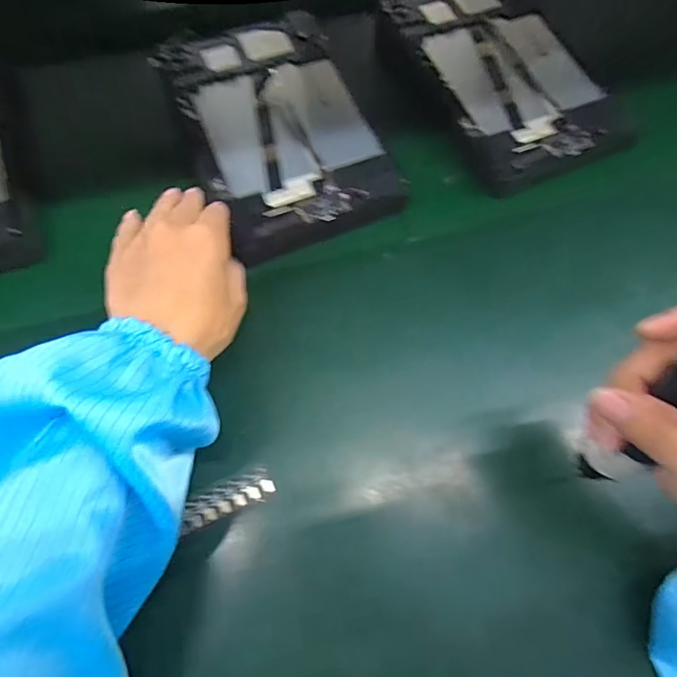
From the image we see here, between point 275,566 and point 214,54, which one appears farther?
point 214,54

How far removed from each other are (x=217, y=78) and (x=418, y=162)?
0.197m

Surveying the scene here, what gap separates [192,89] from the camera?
423mm

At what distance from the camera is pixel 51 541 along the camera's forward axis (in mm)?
198

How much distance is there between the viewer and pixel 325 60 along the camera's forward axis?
436 mm

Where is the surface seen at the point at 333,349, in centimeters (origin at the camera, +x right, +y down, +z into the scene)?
(-0.4, 0.9, 36.0)

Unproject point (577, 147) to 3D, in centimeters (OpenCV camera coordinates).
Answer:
(20.4, -16.2, 38.7)

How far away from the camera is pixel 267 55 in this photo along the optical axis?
439mm

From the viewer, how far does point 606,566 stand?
0.294 m

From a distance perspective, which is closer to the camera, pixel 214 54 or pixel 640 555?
pixel 640 555

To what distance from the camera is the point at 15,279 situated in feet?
1.233

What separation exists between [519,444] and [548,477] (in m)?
0.030

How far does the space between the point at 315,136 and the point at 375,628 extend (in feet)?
1.302

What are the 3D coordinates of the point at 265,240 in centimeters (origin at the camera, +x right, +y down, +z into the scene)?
(-5.4, -7.4, 35.2)

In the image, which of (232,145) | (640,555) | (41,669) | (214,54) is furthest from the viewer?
(214,54)

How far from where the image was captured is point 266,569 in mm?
333

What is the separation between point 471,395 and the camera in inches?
13.64

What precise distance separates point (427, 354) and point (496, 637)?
0.211 m

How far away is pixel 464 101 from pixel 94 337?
362 millimetres

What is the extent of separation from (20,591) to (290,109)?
38.6 centimetres

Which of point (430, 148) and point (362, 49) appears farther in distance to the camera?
point (362, 49)

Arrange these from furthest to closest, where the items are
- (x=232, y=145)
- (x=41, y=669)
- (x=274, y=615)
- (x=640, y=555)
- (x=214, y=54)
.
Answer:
(x=214, y=54), (x=232, y=145), (x=274, y=615), (x=640, y=555), (x=41, y=669)

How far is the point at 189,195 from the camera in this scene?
0.339 m
